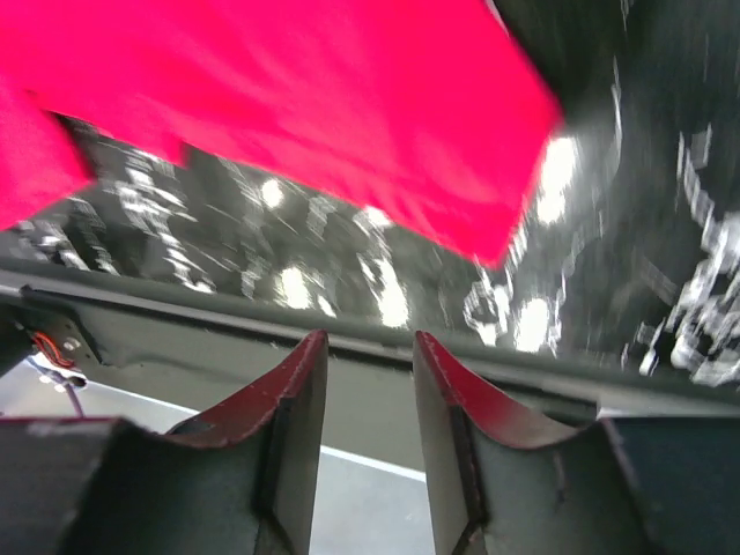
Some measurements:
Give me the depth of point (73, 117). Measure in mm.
Around 272 mm.
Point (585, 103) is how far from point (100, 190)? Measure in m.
Around 0.302 m.
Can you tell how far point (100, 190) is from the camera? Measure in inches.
Around 12.1 in.
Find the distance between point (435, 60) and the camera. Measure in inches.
Around 7.2 in.
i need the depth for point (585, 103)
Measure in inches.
Around 7.0 in.
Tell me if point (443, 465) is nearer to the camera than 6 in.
Yep.
